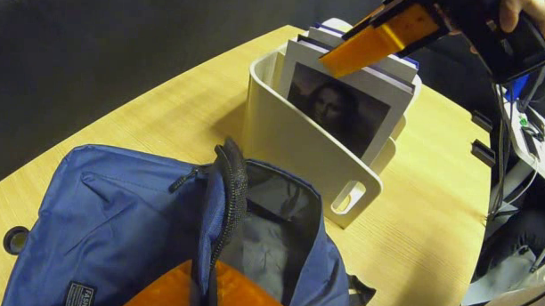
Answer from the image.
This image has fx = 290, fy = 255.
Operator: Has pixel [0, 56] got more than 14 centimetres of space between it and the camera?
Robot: yes
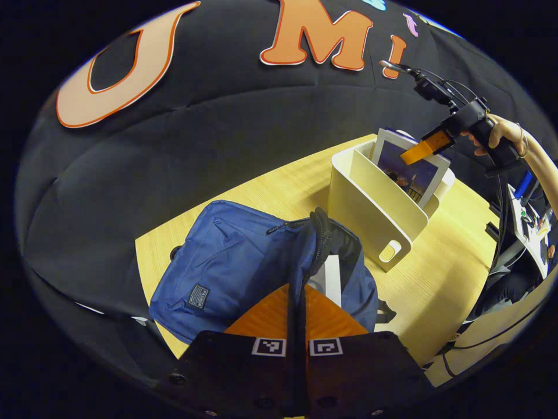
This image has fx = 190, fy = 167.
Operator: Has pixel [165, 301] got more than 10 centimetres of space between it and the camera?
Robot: yes
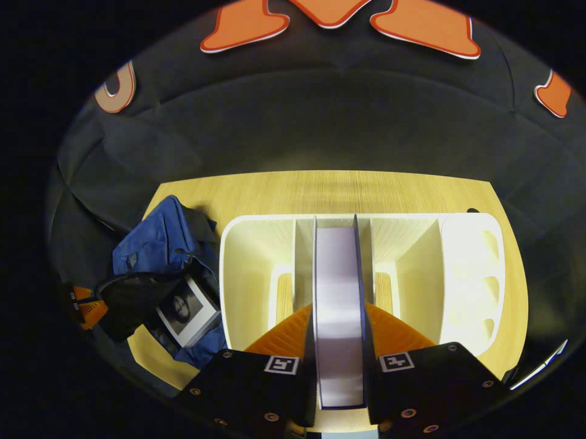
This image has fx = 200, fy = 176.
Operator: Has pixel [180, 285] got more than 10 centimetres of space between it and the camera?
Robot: yes
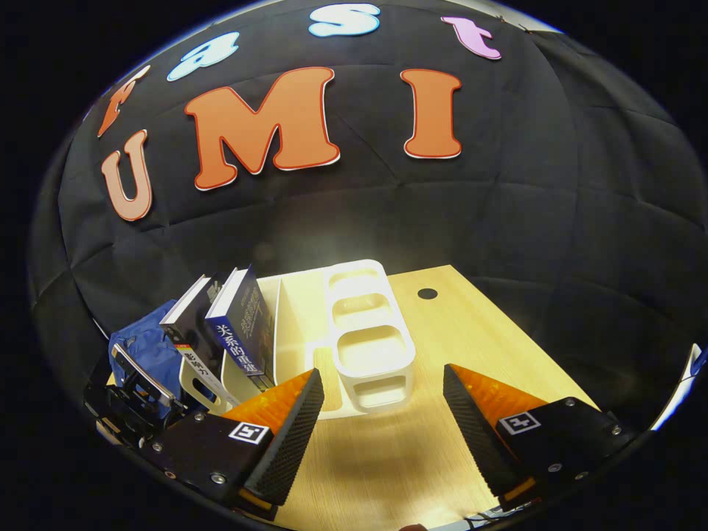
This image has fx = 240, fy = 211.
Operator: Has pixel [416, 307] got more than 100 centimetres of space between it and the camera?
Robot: no
